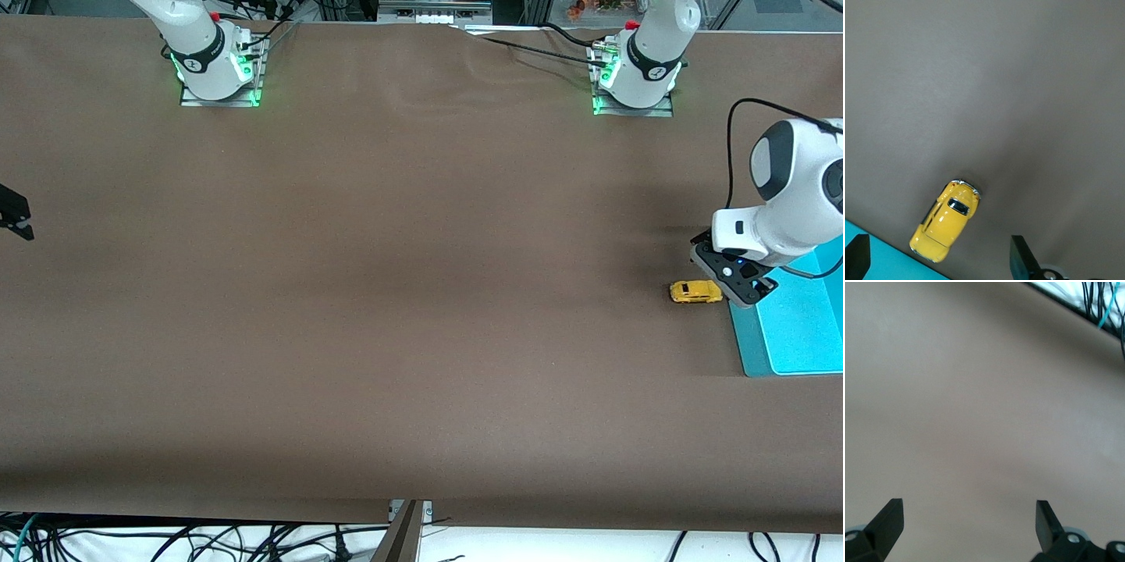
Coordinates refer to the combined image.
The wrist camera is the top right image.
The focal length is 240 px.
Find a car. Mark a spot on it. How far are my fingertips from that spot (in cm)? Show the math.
Where the fingertips would meet: pixel (940, 241), depth ≈ 16.4 cm
Car: pixel (945, 220), depth ≈ 26.8 cm
Forward = object depth − fingertip depth = 26.8 − 16.4 = 10.4 cm
Right of the fingertips ≈ -0.2 cm
Down from the fingertips ≈ 1.6 cm
Distance = √(forward² + right² + down²) = √(10.4² + (-0.2)² + 1.6²) = 10.5 cm
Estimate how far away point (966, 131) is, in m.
0.286
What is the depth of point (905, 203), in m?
0.302
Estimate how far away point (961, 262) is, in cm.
31.3
